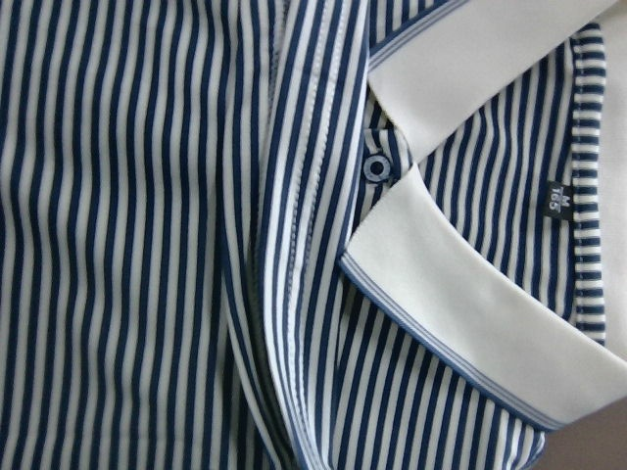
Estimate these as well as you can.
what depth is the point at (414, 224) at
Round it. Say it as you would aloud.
Seventeen centimetres

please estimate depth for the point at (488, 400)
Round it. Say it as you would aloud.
Seventeen centimetres

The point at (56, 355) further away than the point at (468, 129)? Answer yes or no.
No

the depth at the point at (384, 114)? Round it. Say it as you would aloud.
Seventeen centimetres

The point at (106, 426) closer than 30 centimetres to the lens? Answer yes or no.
Yes

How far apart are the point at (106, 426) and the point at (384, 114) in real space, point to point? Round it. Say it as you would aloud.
Fifteen centimetres

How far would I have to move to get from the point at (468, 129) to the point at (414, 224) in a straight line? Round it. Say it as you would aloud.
Four centimetres

